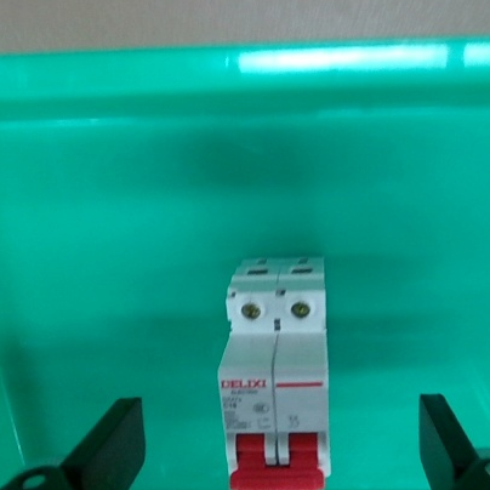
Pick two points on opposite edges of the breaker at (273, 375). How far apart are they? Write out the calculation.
Actual size ≈ 3.4 cm
Opposite edges: (218, 377), (326, 374)
Apparent size = √((326 − 218)² + (377 − 374)²) = 108 px
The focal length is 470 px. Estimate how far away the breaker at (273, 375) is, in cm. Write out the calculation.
Depth = focal length × actual size ÷ apparent size = 470 × 3.4 ÷ 108 = 14.8 cm
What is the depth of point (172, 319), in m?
0.215
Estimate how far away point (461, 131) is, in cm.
18.9
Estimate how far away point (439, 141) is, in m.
0.190
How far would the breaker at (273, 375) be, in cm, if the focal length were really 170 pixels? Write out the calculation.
Depth = focal length × actual size ÷ apparent size = 170 × 3.4 ÷ 108 = 5.4 cm
